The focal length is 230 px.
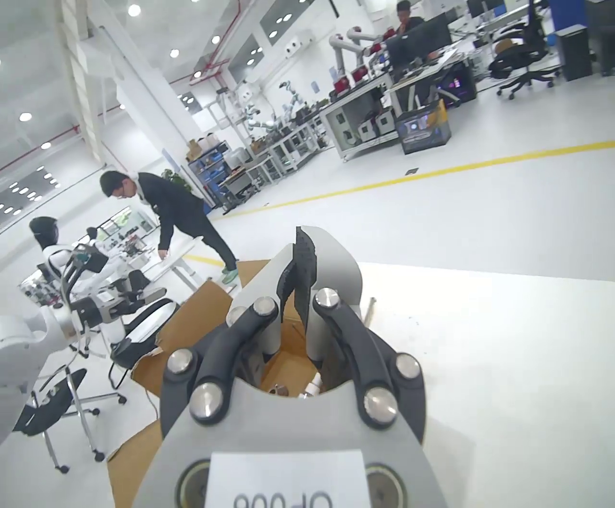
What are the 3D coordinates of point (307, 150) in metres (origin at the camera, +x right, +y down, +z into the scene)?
(0.218, -2.195, 5.323)

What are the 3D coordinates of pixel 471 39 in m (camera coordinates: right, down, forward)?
(2.943, -3.468, 3.471)

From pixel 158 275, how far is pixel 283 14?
706.7cm

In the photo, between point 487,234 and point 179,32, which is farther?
point 179,32

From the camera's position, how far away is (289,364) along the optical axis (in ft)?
1.83

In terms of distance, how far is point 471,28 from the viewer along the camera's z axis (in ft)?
11.35

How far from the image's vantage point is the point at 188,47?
18.811 feet

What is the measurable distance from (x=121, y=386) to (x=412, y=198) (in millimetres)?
3071

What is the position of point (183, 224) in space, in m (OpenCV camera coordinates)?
(-1.099, -0.199, 2.217)

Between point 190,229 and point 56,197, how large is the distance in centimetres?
615.2

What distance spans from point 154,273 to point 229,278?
791 millimetres

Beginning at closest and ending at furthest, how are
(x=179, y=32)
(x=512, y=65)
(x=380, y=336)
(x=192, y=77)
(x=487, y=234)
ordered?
(x=380, y=336) < (x=487, y=234) < (x=512, y=65) < (x=179, y=32) < (x=192, y=77)

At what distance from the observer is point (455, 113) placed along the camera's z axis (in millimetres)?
2885

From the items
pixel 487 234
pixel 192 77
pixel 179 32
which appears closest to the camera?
pixel 487 234

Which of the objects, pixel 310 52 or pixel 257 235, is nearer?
pixel 257 235

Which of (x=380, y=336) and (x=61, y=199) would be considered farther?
(x=61, y=199)

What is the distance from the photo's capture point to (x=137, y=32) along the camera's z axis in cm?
447.1

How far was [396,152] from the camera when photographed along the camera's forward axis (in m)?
2.90

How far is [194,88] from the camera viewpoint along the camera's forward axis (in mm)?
6332

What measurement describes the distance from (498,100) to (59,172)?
9.21 metres

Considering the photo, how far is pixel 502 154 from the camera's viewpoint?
171.3cm

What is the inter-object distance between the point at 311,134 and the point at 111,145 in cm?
541.0

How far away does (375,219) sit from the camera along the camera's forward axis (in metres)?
2.00
